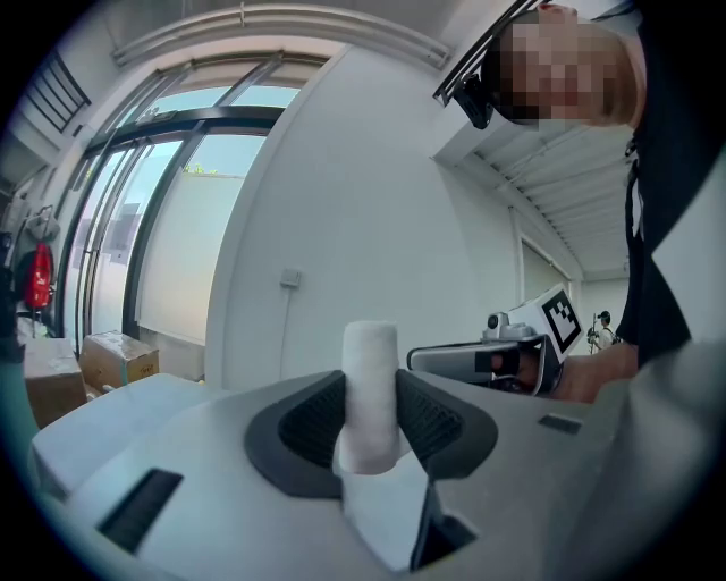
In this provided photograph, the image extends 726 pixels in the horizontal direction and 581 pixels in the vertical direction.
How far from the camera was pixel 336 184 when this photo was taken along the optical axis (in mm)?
857

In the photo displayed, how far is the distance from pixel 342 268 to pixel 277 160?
2.416ft

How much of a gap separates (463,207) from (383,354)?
143.1 cm

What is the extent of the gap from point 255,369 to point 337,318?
1.549 ft

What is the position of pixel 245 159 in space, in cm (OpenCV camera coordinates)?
(-95.5, -103.7, 99.8)

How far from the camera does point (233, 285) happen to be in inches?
26.88

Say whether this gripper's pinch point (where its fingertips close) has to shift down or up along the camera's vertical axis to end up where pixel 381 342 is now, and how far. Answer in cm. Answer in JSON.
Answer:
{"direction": "up", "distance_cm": 2.0}

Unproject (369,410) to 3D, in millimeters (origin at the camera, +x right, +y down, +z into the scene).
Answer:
(2, 81, 101)

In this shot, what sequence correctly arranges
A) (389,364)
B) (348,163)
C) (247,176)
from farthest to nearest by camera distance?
(348,163)
(247,176)
(389,364)

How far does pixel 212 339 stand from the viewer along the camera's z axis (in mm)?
615

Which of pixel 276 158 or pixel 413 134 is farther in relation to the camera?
pixel 413 134

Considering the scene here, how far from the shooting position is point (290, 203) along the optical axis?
0.79 metres

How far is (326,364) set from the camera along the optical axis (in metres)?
0.79

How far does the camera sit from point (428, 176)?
1047 mm

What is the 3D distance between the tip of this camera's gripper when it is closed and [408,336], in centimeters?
87.7

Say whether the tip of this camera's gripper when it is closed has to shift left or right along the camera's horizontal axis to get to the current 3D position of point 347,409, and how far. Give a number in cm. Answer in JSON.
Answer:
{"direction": "left", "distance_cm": 2.0}

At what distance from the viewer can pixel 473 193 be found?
3.899 ft

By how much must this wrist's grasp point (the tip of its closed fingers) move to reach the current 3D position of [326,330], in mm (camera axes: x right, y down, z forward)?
(-200, 148, 698)

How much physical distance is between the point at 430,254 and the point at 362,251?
1.421 feet

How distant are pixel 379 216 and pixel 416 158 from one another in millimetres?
622

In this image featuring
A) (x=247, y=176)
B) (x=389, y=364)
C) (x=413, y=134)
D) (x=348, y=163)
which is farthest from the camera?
(x=413, y=134)

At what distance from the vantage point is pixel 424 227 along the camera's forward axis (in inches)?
39.50

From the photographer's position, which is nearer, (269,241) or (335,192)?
(269,241)

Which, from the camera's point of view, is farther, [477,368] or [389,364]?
[477,368]

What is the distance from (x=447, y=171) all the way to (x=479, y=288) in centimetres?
94.0

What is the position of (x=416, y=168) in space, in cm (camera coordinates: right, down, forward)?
(35.8, -84.6, 102.4)

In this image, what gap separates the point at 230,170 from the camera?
0.96 m
